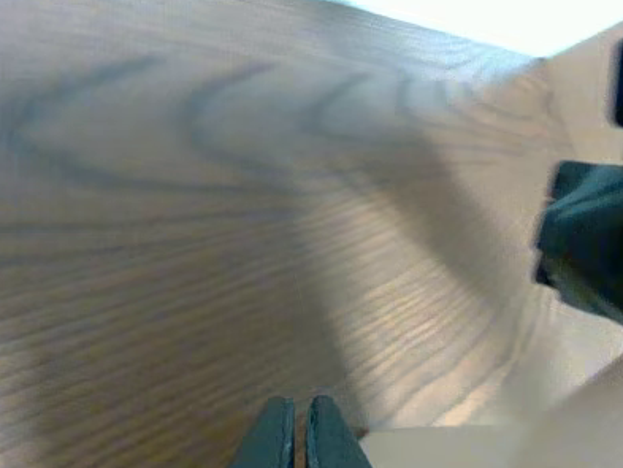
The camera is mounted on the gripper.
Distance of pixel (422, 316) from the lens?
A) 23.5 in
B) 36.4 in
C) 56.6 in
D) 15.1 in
D)
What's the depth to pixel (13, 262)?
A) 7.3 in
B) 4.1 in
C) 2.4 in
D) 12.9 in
A)
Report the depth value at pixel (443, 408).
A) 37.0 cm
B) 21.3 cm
A)
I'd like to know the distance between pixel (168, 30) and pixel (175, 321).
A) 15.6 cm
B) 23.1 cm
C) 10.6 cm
A)
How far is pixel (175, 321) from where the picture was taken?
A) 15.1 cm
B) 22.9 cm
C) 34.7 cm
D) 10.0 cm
B)
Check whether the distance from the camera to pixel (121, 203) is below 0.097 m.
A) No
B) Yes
A)
